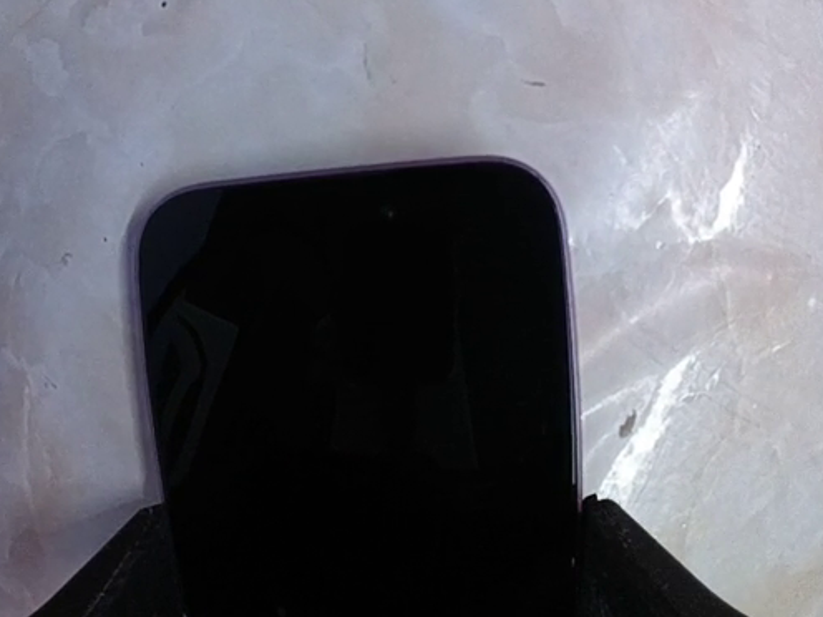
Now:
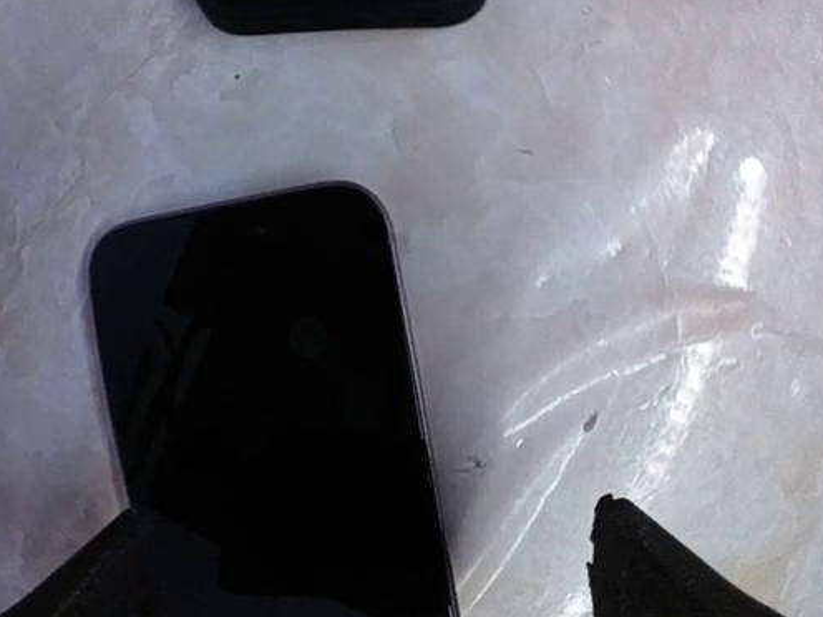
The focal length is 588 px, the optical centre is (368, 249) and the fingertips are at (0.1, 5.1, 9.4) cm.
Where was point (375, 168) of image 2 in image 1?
[343, 108]
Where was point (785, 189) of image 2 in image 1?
out of view
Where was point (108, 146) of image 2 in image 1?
[9, 102]
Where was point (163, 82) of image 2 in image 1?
[74, 18]
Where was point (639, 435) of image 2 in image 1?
[684, 435]
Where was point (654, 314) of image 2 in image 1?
[700, 287]
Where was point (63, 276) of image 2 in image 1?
out of view
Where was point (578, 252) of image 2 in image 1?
[606, 211]
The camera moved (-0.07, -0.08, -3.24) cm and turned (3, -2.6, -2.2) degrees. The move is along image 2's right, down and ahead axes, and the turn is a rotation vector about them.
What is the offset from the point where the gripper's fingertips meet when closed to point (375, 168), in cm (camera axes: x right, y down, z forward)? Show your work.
Match in image 1: (343, 108)
Lens distortion: small
With the camera's turn undone = (343, 108) rotated by (-3, 2.6, 2.2) degrees = (375, 140)
Parallax in y = 140 - 168 = -28 px
Pixels from centre = 140 - 249 = -109 px
Depth = (focal length * move down - pixels from centre * move ahead) / parallax = (588 * (-0.08) - (-109) * (-3.24)) / (-28) = (-47.04 - 353.16) / (-28) = -400.2 / (-28) = 14.3 cm
Right of the camera = (x - centre x) * depth / focal length = (375 - 368) * 14.3 / 588 = 0.2 cm
Down from the camera = (y - centre y) * depth / focal length = (168 - 249) * 14.3 / 588 = -2.0 cm
From the fingertips = (right, down, depth) - fingertips = (0.2, -2.0, 14.3) - (0.1, 5.1, 9.4) = (0.1, -7.1, 4.9) cm
Between the fingers? no
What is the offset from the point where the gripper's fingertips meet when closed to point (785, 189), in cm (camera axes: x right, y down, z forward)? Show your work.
Match in image 1: out of view, so can't triangulate
Depth by eye ~ 13.4 cm
Right of the camera ~ 11.6 cm
Down from the camera ~ -1.7 cm
From the fingertips = (right, down, depth) - fingertips = (11.6, -1.7, 13.4) - (0.1, 5.1, 9.4) = (11.5, -6.8, 4.0) cm
Between the fingers? no
